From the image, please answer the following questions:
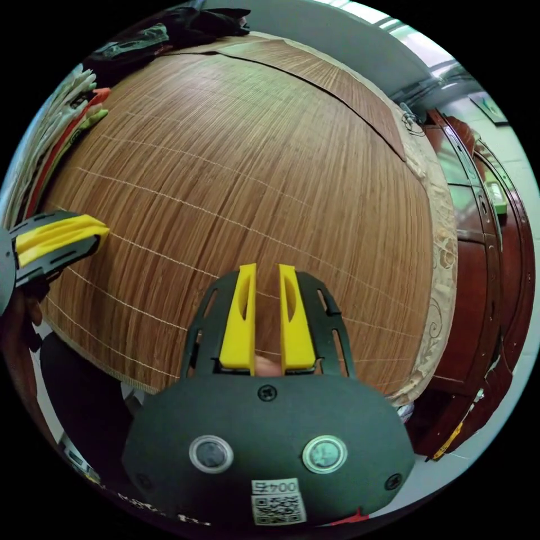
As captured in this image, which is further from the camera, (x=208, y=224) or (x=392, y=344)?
(x=392, y=344)

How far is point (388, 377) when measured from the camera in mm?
321

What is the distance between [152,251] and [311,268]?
22.9cm

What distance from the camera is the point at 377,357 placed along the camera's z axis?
0.988ft

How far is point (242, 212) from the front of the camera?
208 mm

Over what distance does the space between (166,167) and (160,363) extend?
0.924ft

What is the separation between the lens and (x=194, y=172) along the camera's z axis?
185 millimetres

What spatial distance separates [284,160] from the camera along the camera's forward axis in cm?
23.0

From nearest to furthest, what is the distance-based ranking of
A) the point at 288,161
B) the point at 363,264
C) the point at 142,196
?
the point at 142,196 < the point at 288,161 < the point at 363,264

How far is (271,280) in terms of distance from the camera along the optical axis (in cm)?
21.7

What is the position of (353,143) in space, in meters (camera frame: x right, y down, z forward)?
(0.216, -0.343, 0.296)

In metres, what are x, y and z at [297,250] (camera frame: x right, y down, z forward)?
(0.038, -0.034, 0.231)

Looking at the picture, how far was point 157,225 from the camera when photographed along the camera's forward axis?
0.170 m

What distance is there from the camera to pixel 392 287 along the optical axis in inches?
12.58

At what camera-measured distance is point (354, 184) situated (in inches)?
11.13

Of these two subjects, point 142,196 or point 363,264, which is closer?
point 142,196

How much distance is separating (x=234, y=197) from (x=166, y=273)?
13.8 cm

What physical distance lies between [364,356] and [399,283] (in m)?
0.209

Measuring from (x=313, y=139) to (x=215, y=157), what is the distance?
211mm

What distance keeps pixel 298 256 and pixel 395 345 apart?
393mm

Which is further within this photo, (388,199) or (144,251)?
(388,199)

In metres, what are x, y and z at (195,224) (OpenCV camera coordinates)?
(-0.101, -0.063, 0.187)

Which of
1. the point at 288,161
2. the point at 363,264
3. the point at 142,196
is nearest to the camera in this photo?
the point at 142,196
